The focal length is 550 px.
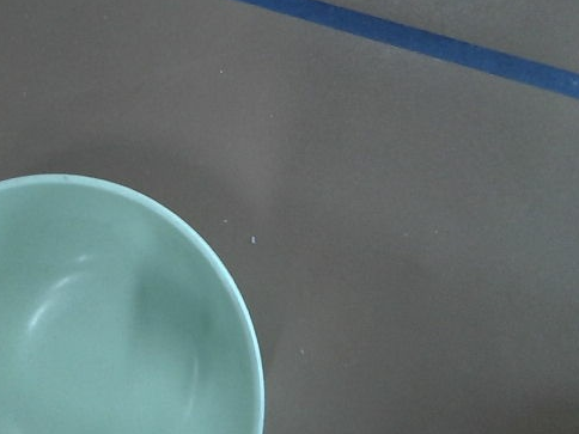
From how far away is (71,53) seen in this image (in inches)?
9.17

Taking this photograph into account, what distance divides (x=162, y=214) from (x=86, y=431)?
0.326 ft

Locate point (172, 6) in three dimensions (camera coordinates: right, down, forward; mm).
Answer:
(-50, -91, 234)

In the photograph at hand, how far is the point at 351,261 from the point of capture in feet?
0.720

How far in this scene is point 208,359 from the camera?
20.9cm

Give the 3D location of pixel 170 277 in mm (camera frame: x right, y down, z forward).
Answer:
(-46, 24, 212)

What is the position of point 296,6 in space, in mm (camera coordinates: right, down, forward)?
(3, -89, 233)

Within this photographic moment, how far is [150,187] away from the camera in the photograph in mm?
225

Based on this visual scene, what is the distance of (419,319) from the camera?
8.51 inches

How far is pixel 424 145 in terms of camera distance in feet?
0.735

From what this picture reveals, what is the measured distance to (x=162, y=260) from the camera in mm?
207

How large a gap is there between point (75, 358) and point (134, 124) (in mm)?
97

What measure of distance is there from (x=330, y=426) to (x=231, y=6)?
6.90 inches

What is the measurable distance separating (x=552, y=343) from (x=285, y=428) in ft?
0.345

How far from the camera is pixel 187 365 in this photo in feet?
0.701

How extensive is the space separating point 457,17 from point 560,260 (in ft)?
0.345

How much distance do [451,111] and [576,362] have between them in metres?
0.106

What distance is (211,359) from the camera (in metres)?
0.208
